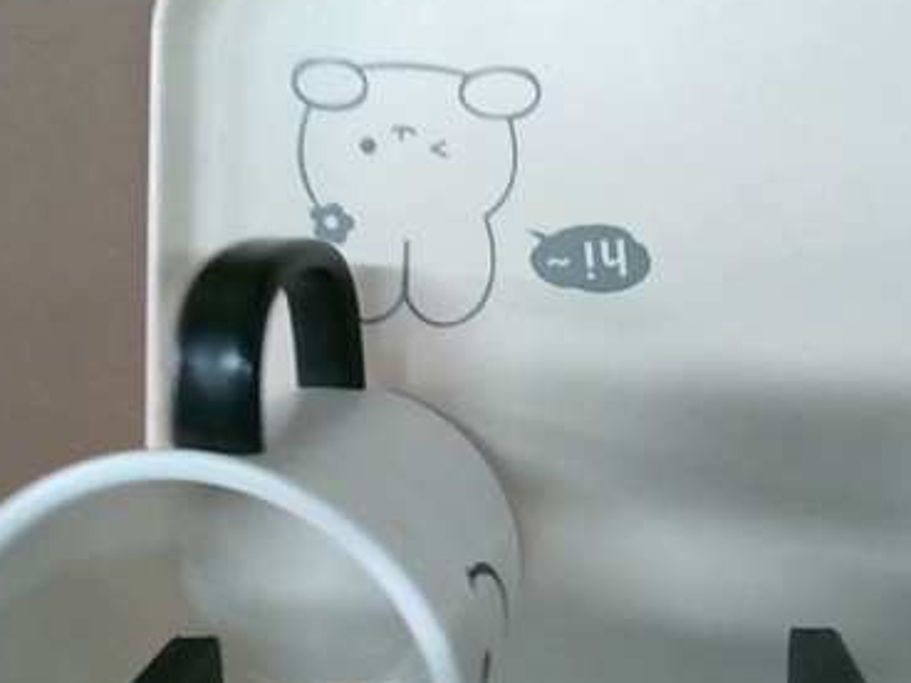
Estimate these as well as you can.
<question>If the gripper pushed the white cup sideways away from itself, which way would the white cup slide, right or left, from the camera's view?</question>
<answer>left</answer>
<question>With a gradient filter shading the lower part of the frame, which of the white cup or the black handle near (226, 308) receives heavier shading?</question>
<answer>the white cup</answer>
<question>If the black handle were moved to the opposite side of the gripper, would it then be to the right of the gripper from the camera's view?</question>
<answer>yes</answer>
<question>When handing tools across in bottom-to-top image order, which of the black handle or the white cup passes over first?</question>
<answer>the white cup</answer>
